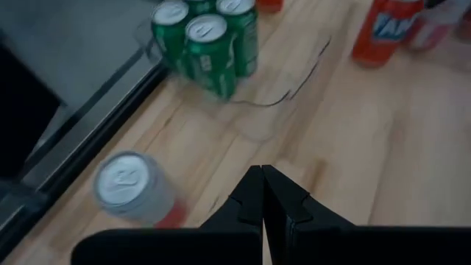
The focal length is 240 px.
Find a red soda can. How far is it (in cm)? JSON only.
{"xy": [393, 14], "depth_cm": 33.5}
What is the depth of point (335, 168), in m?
0.331
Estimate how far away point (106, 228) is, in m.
0.311
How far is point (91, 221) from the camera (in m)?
0.317
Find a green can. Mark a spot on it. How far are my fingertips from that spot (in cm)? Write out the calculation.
Where the fingertips would meet: at (259, 176), depth ≈ 11.0 cm
Green can: at (210, 37), depth ≈ 29.7 cm
Ahead = object depth - fingertip depth = 29.7 - 11.0 = 18.7 cm
Right of the fingertips ≈ -4.4 cm
Down from the fingertips ≈ -14.1 cm
Distance = √(ahead² + right² + down²) = √(18.7² + (-4.4)² + (-14.1)²) = 23.8 cm
